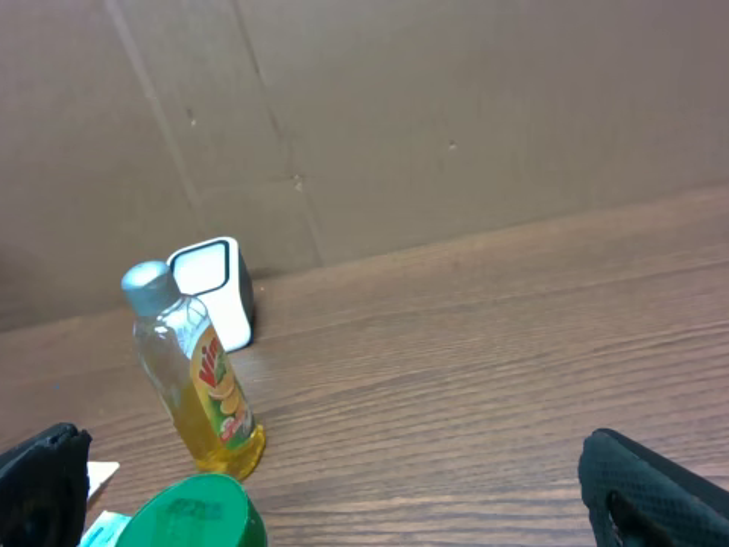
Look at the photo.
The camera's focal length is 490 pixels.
Which side of the photo is the green-lidded jar not on, left or right?

right

Reading the camera's view from left to right, is the gripper reached before the bottle @ (x=184, y=357)?

no

If this photo were flipped upside down, would the bottle @ (x=184, y=357) appear below the green-lidded jar?

yes

From the wrist camera's view, on which side of the gripper, left or right, could another object sit while sharing the green-lidded jar's side?

left

